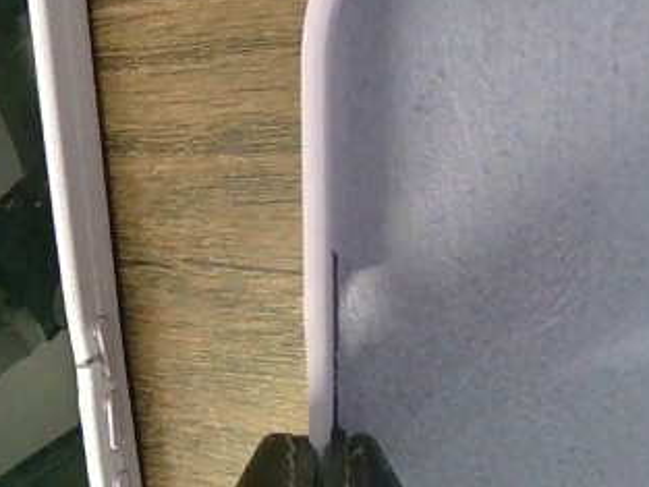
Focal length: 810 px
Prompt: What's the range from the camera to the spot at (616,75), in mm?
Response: 80 mm

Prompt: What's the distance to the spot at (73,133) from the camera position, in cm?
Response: 13.1 cm

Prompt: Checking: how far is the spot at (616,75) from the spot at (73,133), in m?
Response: 0.087 m

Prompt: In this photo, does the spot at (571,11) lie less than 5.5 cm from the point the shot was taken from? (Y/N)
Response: N

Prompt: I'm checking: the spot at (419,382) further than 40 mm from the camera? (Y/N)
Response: Y

